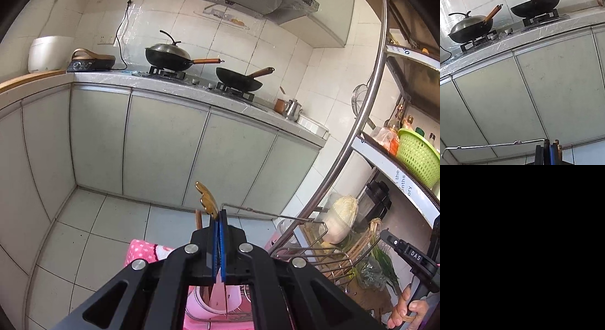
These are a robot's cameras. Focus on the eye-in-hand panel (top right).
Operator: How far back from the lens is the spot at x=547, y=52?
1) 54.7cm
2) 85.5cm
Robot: 2)
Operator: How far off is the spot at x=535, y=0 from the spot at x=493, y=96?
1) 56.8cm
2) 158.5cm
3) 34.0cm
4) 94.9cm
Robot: 1)
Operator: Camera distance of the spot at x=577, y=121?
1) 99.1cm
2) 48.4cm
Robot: 1)
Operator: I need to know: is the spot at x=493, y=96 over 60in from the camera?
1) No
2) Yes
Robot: 1)
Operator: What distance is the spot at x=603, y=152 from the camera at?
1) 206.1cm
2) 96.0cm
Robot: 2)
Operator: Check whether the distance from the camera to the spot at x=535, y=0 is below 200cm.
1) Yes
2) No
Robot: 1)
